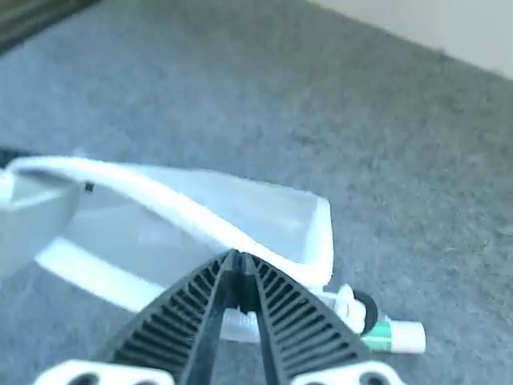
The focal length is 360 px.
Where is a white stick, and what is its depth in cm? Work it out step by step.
Position in the image: (392, 338)
Endpoints: (392, 352), (395, 320)
Span in the image = sqrt((395 - 392)**2 + (352 - 320)**2) = 32 px
Actual span ~ 1.9 cm
Distance from the camera = focal length * actual span / span in the image = 360 * 1.9 / 32 = 21.4 cm
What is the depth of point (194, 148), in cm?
31.7
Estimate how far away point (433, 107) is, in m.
0.313
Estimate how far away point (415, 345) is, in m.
0.225
